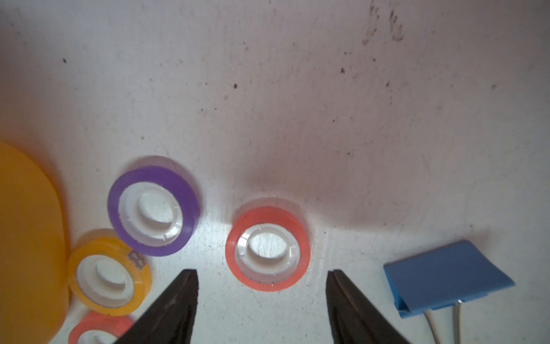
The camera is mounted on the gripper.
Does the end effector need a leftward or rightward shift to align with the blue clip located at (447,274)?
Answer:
Right.
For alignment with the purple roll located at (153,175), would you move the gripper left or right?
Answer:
Left.
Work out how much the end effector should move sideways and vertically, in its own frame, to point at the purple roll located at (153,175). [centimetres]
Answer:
Left by 6.7 centimetres / up by 3.6 centimetres.
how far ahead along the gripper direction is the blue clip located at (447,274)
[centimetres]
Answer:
~1.1 centimetres.
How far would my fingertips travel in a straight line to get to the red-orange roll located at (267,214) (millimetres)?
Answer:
~33 millimetres.
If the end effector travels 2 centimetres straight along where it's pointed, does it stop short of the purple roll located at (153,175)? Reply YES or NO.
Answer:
YES.
